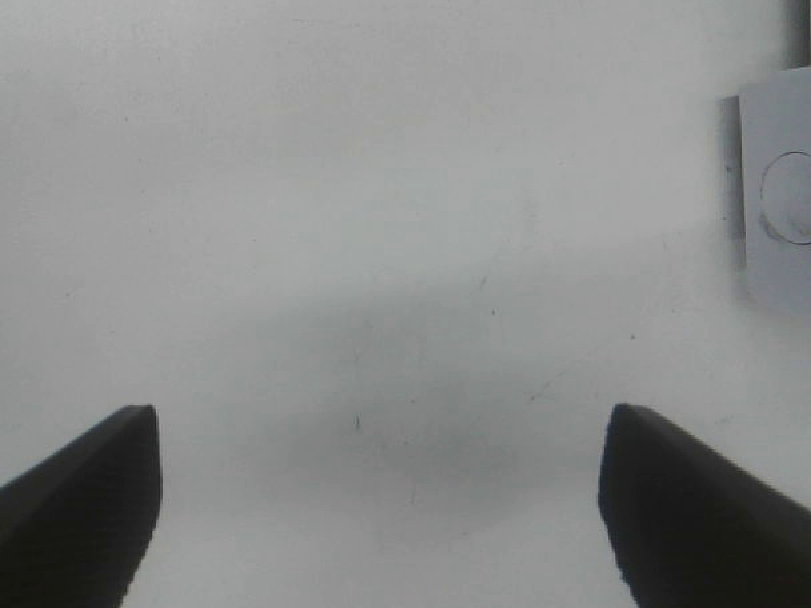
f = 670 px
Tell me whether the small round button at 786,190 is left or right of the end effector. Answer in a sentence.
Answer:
From the hand's current position, the small round button at 786,190 is to the right.
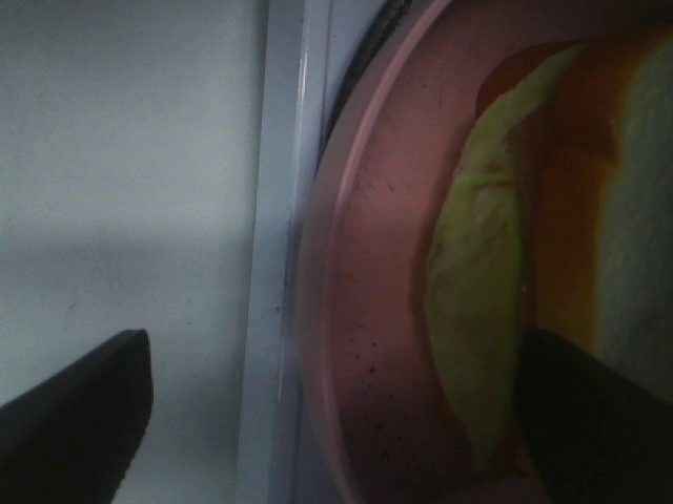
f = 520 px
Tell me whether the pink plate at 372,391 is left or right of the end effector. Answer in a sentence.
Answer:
From the hand's current position, the pink plate at 372,391 is to the right.
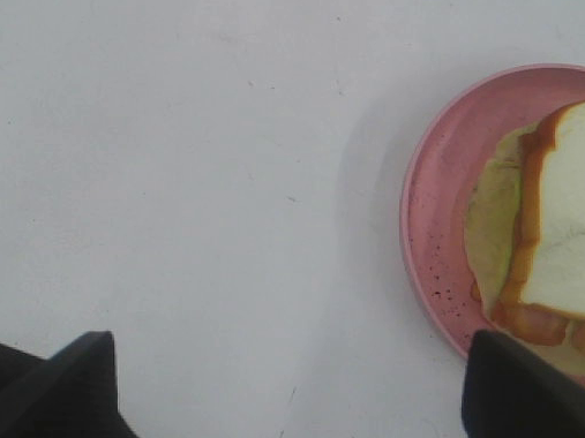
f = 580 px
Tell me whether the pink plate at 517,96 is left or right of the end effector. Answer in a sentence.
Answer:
From the hand's current position, the pink plate at 517,96 is to the right.
